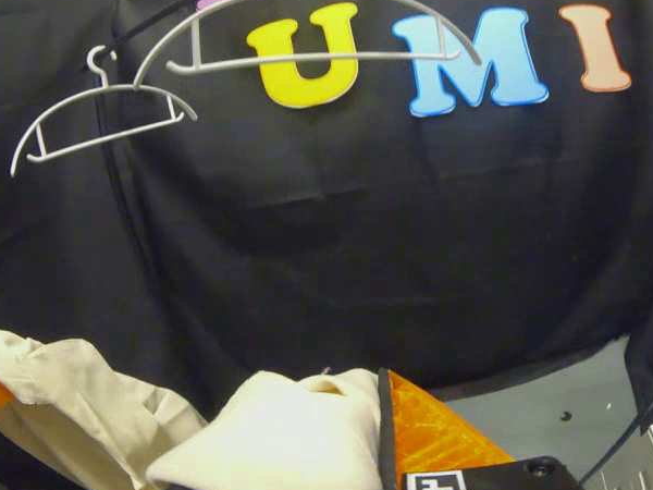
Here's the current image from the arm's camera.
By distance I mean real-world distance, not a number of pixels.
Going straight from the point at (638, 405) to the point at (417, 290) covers 106.0cm.
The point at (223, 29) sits 78.2cm from the camera.
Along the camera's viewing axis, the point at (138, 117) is 89.2cm out.
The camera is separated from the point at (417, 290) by 97.7cm.
